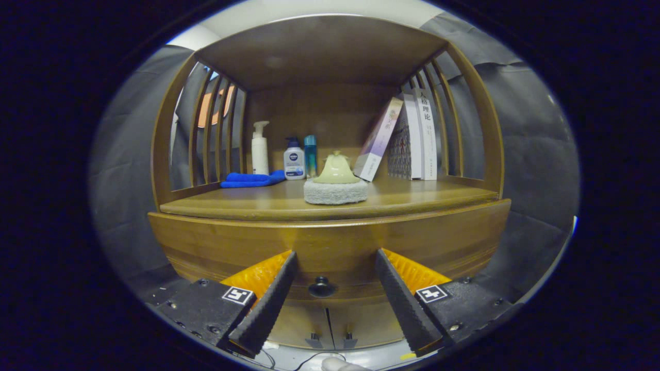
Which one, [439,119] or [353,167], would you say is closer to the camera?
[439,119]

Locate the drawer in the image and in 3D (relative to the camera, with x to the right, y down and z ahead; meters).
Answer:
[330,242], at (-0.004, 0.054, 0.137)

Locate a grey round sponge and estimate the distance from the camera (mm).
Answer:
(335,191), 165 mm

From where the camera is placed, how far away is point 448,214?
0.446 feet

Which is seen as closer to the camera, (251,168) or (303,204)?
(303,204)

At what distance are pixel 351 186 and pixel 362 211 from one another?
0.033 meters

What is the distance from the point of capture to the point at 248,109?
435mm

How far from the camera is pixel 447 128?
28.0 cm

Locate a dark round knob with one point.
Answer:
(322, 286)

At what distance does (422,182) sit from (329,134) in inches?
12.17

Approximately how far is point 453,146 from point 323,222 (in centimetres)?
31.4

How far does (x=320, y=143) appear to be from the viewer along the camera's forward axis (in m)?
0.477

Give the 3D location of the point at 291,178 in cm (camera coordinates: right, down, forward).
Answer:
(-12.3, -3.1, 45.6)

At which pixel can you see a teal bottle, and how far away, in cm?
(310, 154), 45.0 cm

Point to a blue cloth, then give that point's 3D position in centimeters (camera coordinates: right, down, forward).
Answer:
(250,180), at (-19.5, -2.1, 34.9)

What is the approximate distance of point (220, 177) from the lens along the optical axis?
0.339m

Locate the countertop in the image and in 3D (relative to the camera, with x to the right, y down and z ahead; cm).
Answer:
(412,198), at (8.9, 1.4, 17.5)

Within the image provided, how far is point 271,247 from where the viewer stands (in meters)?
0.137

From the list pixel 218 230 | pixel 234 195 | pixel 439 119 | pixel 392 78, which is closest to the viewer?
pixel 218 230

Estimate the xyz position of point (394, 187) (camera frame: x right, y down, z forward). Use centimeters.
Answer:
(9.8, -0.1, 26.2)

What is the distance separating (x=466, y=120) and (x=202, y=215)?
1.017 metres

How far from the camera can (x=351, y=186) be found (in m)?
0.168

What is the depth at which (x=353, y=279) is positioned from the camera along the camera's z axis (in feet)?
0.473
